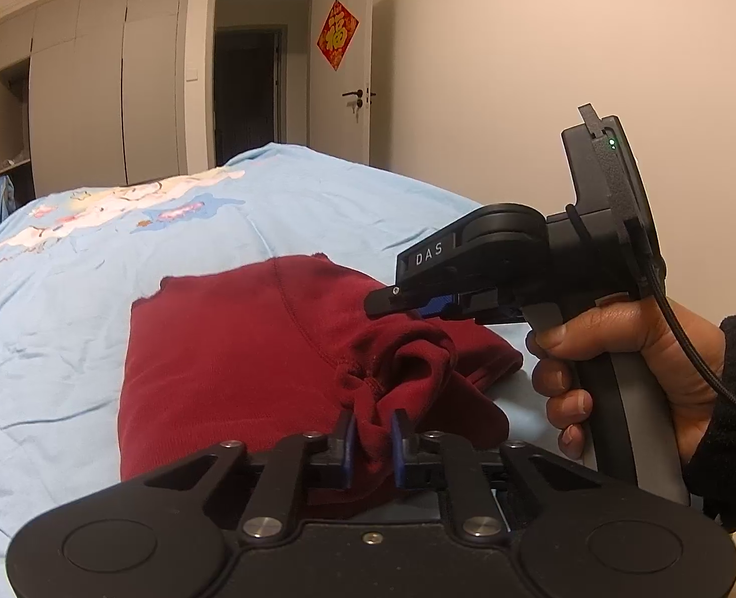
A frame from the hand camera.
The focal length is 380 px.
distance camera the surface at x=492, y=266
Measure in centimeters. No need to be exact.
approx. 17 cm

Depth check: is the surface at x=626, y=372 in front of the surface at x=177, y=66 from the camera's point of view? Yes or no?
yes

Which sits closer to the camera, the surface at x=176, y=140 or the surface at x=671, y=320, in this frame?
the surface at x=671, y=320

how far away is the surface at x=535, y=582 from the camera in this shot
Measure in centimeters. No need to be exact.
approx. 4 cm

